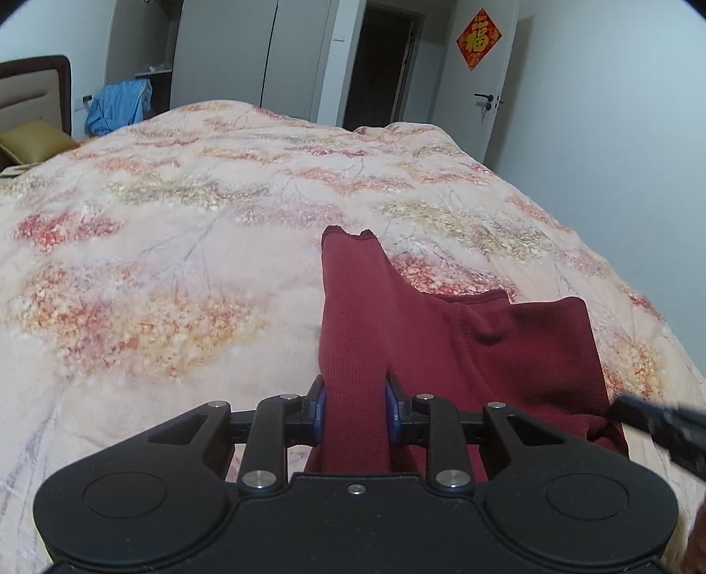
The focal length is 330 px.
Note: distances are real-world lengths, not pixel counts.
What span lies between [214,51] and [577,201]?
2.872 metres

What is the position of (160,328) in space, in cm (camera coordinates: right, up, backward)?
(-16.6, -2.1, -24.5)

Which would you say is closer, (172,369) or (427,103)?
(172,369)

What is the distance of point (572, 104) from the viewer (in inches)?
57.51

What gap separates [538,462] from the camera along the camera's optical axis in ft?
0.198

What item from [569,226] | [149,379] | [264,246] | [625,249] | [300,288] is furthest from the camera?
[569,226]

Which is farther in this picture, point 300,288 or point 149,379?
point 300,288

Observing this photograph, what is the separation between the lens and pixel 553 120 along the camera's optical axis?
1.656m

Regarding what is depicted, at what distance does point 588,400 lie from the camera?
0.184m

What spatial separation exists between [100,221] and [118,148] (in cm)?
64.2

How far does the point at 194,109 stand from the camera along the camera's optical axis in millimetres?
1172

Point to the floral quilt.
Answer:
(176,230)

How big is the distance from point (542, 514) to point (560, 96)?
2430 millimetres

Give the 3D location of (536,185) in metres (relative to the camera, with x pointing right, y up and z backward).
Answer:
(1.238, 0.816, -1.924)

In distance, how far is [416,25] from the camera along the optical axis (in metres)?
2.977

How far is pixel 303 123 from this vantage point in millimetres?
1333

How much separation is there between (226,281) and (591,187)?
1.965m

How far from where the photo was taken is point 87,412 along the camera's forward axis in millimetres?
160

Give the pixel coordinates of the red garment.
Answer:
[507,353]
